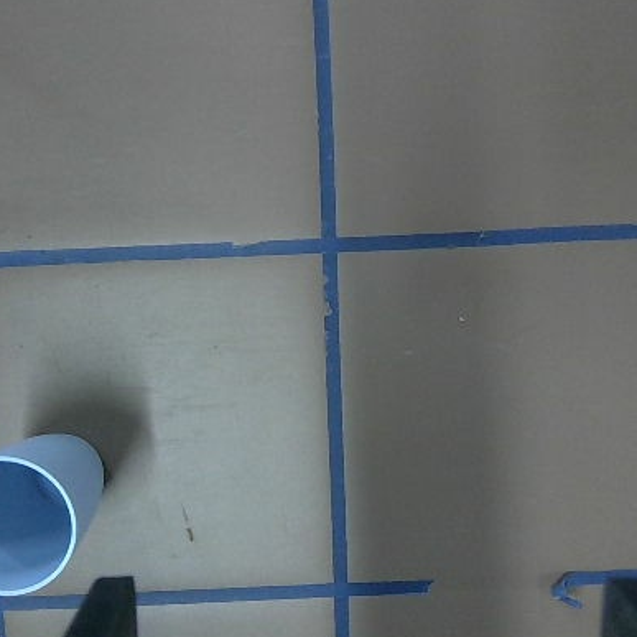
- the cup at pixel (10, 520) along-axis offset from the gripper tips: 12.6 inches.
- the cup at pixel (10, 520) left/right from fingers: Left 8.0 inches.
